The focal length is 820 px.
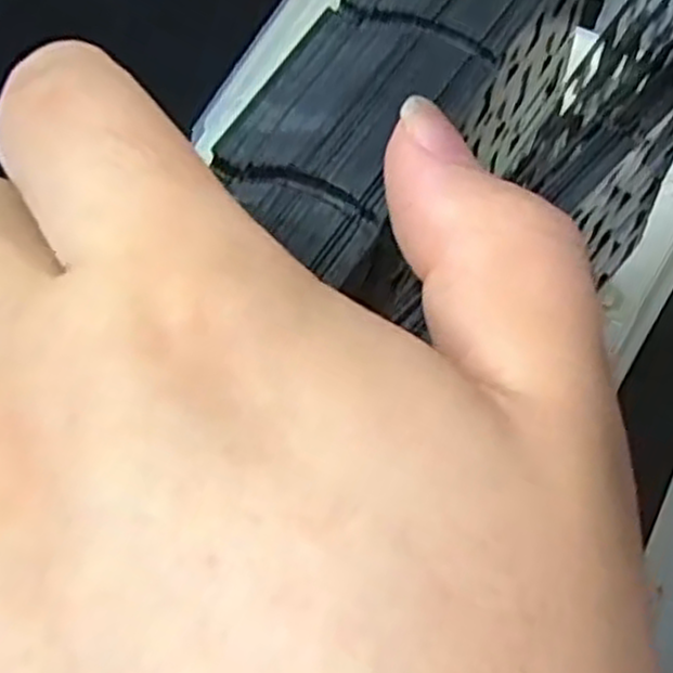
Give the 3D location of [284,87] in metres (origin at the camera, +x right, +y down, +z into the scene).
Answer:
(-0.008, -0.040, 0.135)

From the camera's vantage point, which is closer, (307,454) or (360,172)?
(307,454)

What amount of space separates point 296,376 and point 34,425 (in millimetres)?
27

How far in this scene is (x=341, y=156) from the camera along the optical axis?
0.130m

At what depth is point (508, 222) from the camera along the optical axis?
99 mm

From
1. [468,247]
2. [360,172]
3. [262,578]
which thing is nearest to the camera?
[262,578]

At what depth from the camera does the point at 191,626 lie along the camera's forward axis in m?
0.074

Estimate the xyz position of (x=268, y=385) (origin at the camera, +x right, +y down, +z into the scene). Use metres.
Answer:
(-0.007, 0.005, 0.086)

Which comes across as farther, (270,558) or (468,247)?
(468,247)

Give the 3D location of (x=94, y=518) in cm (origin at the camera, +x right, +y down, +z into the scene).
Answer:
(-2.2, 1.7, 8.2)

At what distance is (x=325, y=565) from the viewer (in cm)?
7.6

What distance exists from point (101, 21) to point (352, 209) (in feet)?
1.051

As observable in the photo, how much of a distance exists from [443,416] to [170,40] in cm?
36.3

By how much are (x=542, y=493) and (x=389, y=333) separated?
0.085 ft

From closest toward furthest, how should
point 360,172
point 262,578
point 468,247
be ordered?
1. point 262,578
2. point 468,247
3. point 360,172

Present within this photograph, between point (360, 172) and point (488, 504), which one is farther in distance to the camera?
point (360, 172)

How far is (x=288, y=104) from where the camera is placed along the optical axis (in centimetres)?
13.4

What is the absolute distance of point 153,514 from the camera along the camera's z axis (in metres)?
0.080

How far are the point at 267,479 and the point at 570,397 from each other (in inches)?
1.40

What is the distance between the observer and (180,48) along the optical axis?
0.404 meters

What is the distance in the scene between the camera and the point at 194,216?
9.9 centimetres

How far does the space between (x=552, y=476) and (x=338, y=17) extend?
0.291ft

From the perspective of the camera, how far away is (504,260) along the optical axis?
9.8 centimetres
